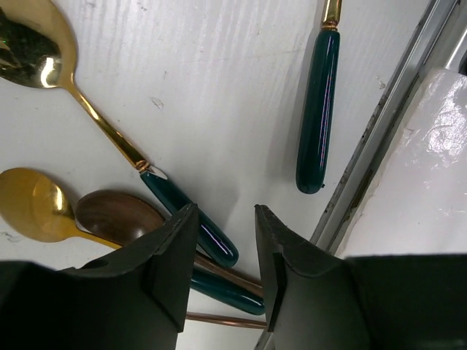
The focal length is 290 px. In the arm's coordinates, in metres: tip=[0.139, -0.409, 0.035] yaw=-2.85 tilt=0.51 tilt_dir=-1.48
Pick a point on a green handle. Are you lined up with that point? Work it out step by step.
Green handle: at (314, 146)
Going straight down, the gripper lands at: (221, 193)
Error right in the image: about 0.049 m
Error up in the image: about 0.030 m
Image right, in the arm's axes = (cos(yaw), sin(yaw)) = (cos(-2.85), sin(-2.85)) = (-0.958, -0.287)
Image up, in the arm's axes = (-sin(yaw), cos(yaw)) = (0.287, -0.958)
Move = error right * image right + error up * image up = 0.049 * (-0.958, -0.287) + 0.030 * (0.287, -0.958) = (-0.038, -0.043) m
Goal = tip + move = (0.139, -0.409) + (-0.038, -0.043) = (0.101, -0.452) m
Distance to move = sqrt((-0.038)^2 + (-0.043)^2) = 0.057 m
Lined up (within 0.02 m)? 0.057 >= 0.02, so no
